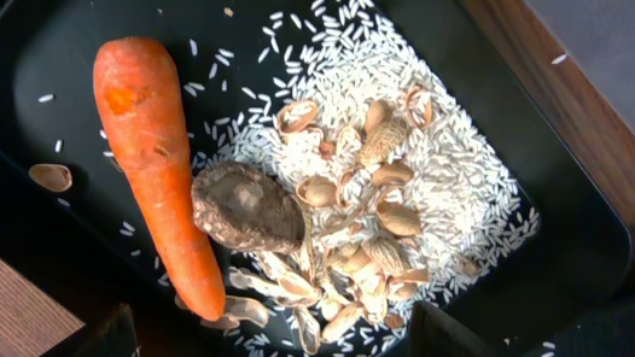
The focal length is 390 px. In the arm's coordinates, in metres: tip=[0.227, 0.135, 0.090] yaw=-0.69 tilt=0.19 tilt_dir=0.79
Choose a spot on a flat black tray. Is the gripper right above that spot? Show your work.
Flat black tray: pixel (21, 40)
Where the gripper would land: (270, 218)
Offset right in the image ≈ -0.107 m
Offset up in the image ≈ 0.074 m
Image right, in the arm's axes = (cos(yaw), sin(yaw)) = (cos(-0.69), sin(-0.69)) = (0.771, -0.637)
Image up, in the arm's axes = (-sin(yaw), cos(yaw)) = (0.637, 0.771)
Move = offset right * image right + offset up * image up = -0.107 * (0.771, -0.637) + 0.074 * (0.637, 0.771) = (-0.035, 0.125) m
Target = tip + move = (0.227, 0.135) + (-0.035, 0.125) = (0.192, 0.260) m
Distance to move = sqrt((-0.035)^2 + 0.125^2) = 0.130 m
Lined up (within 0.02 m)? 0.130 >= 0.02, so no
